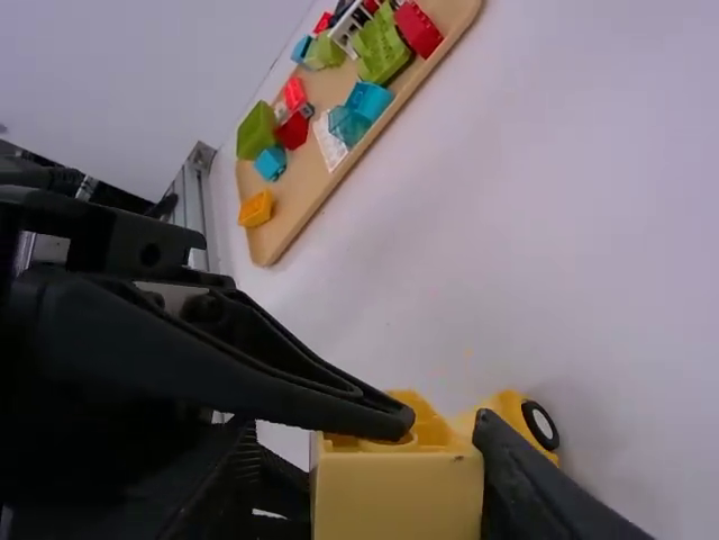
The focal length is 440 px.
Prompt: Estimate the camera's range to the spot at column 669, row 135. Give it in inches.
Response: approx. 9.6 inches

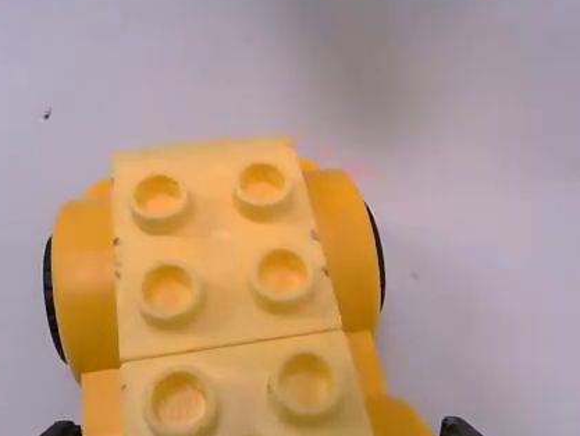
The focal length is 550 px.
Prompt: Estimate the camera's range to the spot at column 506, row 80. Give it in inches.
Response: approx. 6.6 inches

